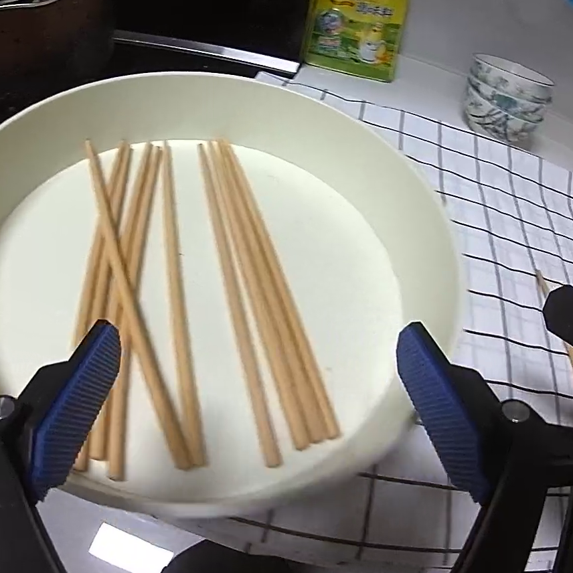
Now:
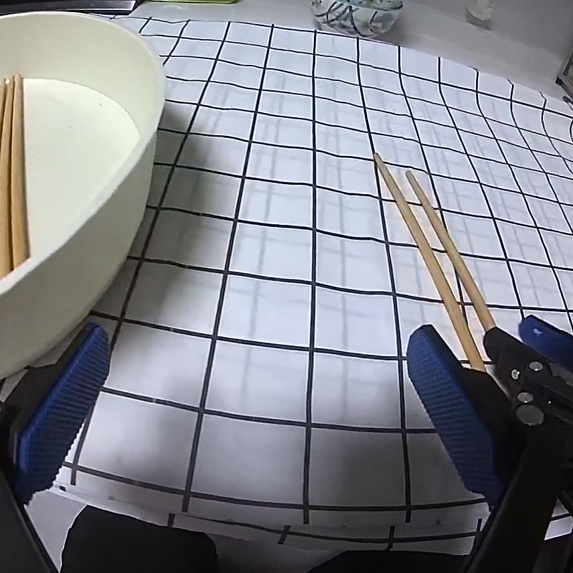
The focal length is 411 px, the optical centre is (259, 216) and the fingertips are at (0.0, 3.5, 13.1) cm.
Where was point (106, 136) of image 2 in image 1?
[352, 242]
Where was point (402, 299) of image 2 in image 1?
[560, 397]
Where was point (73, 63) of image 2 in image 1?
[299, 145]
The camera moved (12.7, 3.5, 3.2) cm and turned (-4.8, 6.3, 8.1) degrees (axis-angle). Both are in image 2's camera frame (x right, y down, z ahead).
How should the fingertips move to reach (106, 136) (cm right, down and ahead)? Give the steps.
In image 1: (352, 242)
Lens distortion: small
With the camera's turn undone = (352, 242) rotated by (4.8, -6.3, -8.1) degrees = (306, 198)
Disparity in x = 306 - 106 = 200 px
Pixels from centre = 306 - 259 = 47 px
Depth = (focal length * move right - pixels from centre * move ahead) / disparity = (411 * 12.7 - 47 * 3.2) / 200 = (5219.7 - 150.4) / 200 = 5069.3 / 200 = 25.3 cm
Right of the camera: about -10.1 cm
Down from the camera: about -5.3 cm
From the fingertips = (right, down, depth) - fingertips = (-10.1, -5.3, 25.3) - (0.0, 3.5, 13.1) = (-10.1, -8.8, 12.2) cm
Between the fingers? no
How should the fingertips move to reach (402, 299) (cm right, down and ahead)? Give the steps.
In image 1: (560, 397)
Lens distortion: too large to triangulate
Depth by eye: about 21.5 cm
Right of the camera: about 7.9 cm
Down from the camera: about 4.6 cm
From the fingertips = (right, down, depth) - fingertips = (7.9, 4.6, 21.5) - (0.0, 3.5, 13.1) = (7.9, 1.1, 8.4) cm
Between the fingers? no
